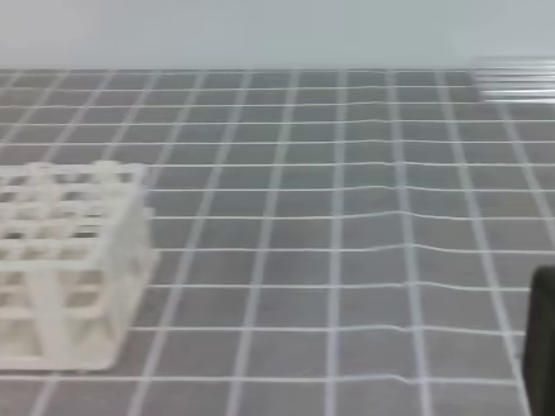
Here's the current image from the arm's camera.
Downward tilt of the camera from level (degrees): 31 degrees
